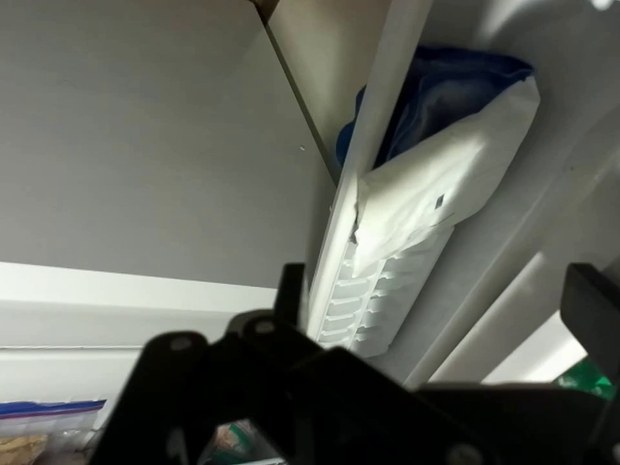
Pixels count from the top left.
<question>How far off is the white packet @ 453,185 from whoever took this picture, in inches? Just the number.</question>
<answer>12.3</answer>
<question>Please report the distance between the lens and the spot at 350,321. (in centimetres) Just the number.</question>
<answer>54.0</answer>
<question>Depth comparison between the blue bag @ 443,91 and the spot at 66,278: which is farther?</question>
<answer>spot at 66,278</answer>
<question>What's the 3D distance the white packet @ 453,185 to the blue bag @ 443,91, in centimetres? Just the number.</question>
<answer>6.1</answer>
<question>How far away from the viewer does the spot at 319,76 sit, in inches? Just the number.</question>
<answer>47.5</answer>
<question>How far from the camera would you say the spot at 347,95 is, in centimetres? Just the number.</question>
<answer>110.3</answer>
